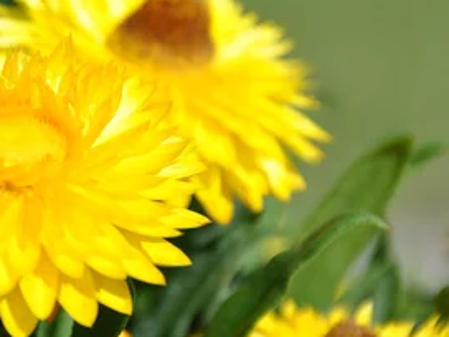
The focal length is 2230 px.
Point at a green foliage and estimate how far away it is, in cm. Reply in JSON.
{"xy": [344, 200], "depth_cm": 38.2}
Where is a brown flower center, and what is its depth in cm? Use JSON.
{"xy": [167, 32], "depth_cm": 38.4}
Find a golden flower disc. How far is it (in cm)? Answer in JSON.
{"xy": [10, 187], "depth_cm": 31.6}
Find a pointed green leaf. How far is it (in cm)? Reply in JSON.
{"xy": [246, 313], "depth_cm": 33.5}
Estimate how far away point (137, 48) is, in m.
0.397
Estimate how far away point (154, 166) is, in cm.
31.5
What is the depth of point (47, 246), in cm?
30.4
